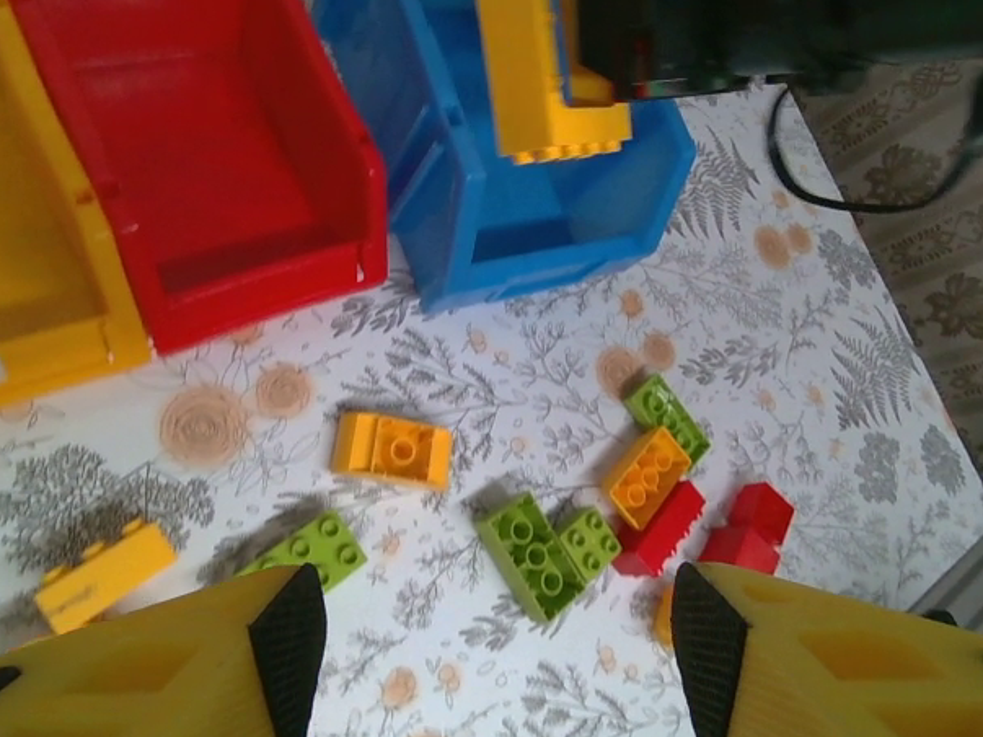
1. Imagine sliding the red studded plastic brick at pixel x=646, y=548 to where the lime green lego at pixel x=652, y=405 is: how far left/right, up/down and forward/back does it go, by the camera's axes? Measure in centimeters. Round it. Count right and down and forward as positive. Return JSON.
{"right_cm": 2, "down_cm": -8, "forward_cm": 6}
2. In this photo, with respect to the red plastic bin at pixel x=217, y=132, does the red studded plastic brick at pixel x=646, y=548 appear left or right? Return JSON.
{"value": "right"}
3. Quick one: in the image, is the red plastic bin at pixel x=217, y=132 down or up from the red studded plastic brick at pixel x=646, y=548? Return JSON.
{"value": "up"}
